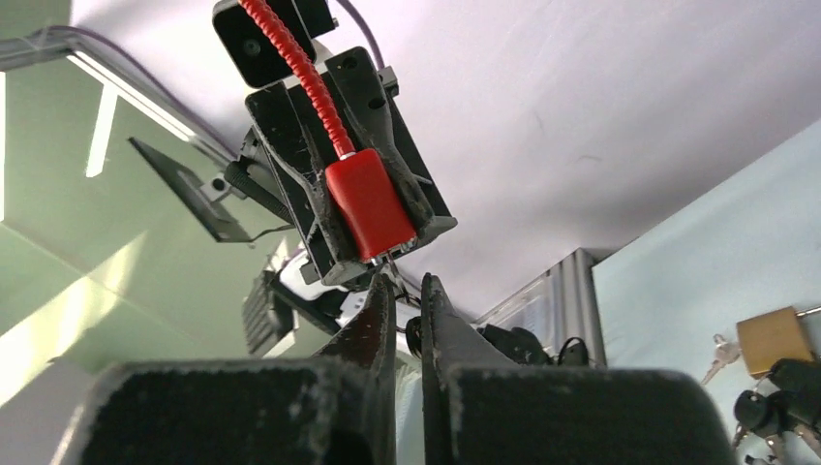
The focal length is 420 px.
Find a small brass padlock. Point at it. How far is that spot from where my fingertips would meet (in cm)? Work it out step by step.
Where the fingertips would meet: at (412, 282), depth ≈ 14.9 cm
Small brass padlock: at (774, 339), depth ≈ 34.6 cm
Ahead = object depth - fingertip depth = 34.6 - 14.9 = 19.7 cm
Right of the fingertips ≈ 30.3 cm
Down from the fingertips ≈ 7.1 cm
Distance = sqrt(ahead^2 + right^2 + down^2) = sqrt(19.7^2 + 30.3^2 + 7.1^2) = 36.8 cm
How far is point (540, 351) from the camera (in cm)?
45.6
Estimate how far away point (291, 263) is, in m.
0.50
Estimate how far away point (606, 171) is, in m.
0.63
